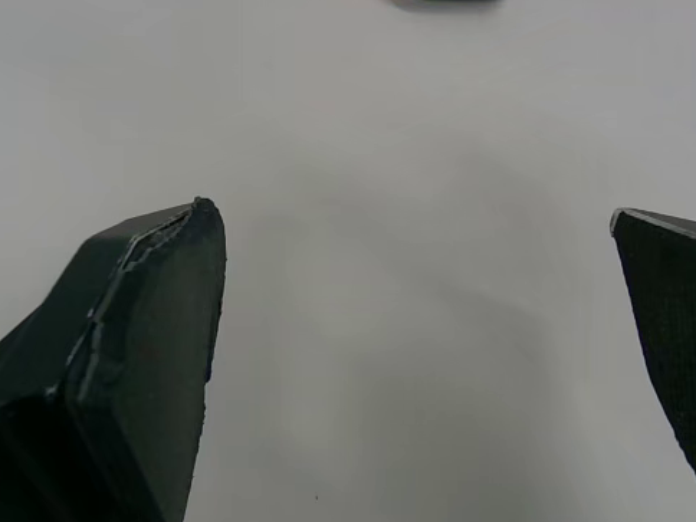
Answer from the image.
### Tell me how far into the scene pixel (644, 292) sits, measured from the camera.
Maybe 8.4 centimetres.

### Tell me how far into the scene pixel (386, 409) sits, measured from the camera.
Maybe 11.1 centimetres.

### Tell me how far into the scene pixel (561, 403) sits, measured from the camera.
Maybe 10.3 centimetres.

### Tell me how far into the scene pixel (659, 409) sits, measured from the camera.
Maybe 9.3 centimetres.

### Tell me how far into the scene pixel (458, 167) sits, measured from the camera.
Maybe 13.6 centimetres.

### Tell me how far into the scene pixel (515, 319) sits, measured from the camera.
Maybe 11.6 centimetres.

